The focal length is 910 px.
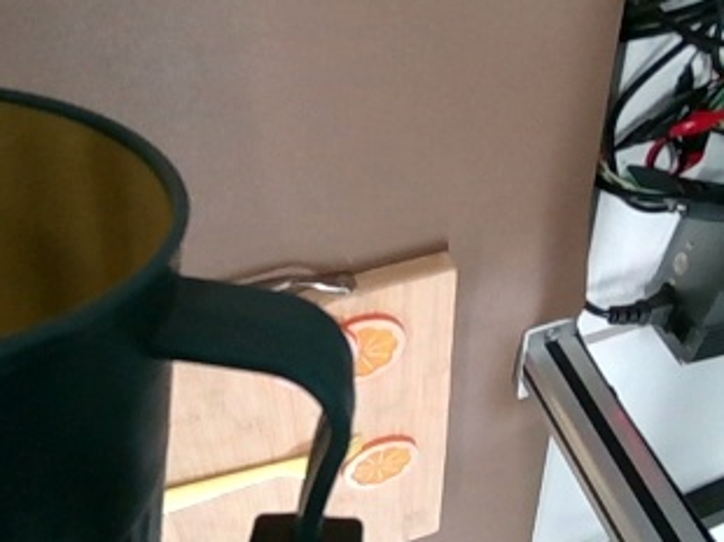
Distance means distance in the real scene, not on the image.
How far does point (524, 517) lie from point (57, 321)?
0.79 meters

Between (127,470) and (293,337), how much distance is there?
1.23 inches

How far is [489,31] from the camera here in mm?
441

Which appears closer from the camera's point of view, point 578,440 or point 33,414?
point 33,414

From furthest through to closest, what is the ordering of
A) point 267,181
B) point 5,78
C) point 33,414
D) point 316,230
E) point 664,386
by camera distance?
point 664,386 > point 316,230 > point 267,181 > point 5,78 > point 33,414

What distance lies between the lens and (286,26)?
0.40 metres

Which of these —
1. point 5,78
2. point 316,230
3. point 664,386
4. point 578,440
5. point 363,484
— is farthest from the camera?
point 664,386

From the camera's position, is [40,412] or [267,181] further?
[267,181]

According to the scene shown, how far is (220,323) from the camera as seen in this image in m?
0.13

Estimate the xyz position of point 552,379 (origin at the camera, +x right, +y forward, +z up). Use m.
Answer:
(0.130, 0.620, -0.074)

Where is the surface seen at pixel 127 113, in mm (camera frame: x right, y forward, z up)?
(-106, 406, 71)

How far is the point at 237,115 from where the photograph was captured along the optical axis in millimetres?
427

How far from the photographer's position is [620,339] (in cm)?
69.4

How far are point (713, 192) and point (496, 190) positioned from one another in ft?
0.46

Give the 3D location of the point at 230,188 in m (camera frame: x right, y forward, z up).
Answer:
(-0.066, 0.457, 0.042)

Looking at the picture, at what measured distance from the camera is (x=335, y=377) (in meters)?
0.13

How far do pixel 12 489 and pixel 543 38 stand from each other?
395 mm

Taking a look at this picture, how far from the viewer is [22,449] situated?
114 mm

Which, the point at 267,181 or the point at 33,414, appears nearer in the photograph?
the point at 33,414

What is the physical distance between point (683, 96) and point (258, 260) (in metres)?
0.26

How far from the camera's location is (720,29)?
1.550 feet

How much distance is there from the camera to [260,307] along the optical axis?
0.14 meters

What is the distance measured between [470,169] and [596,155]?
0.272 feet
